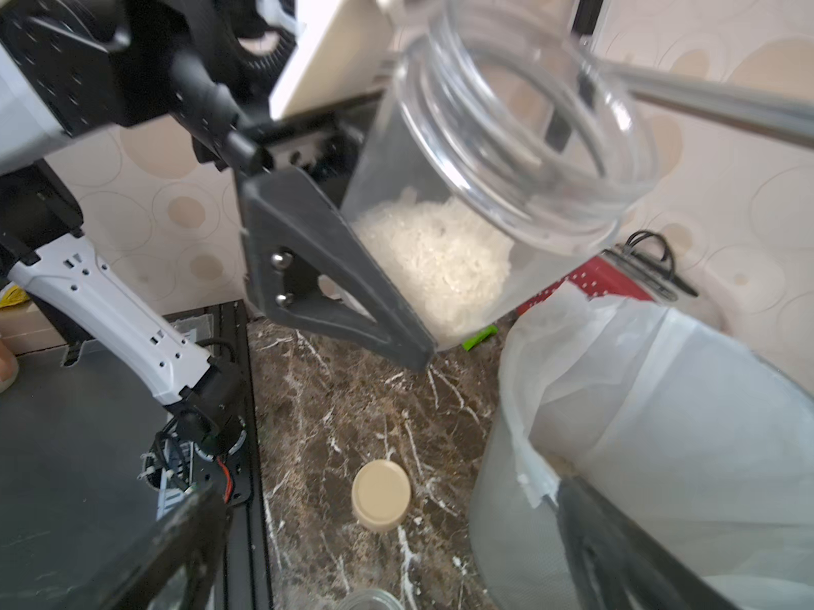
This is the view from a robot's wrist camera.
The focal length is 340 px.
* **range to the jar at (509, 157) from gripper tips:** 0.088 metres.
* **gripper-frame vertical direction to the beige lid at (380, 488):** Down.
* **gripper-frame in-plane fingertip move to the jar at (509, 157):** 0.027 metres to the right; 0.081 metres up.
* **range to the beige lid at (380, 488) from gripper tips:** 0.418 metres.
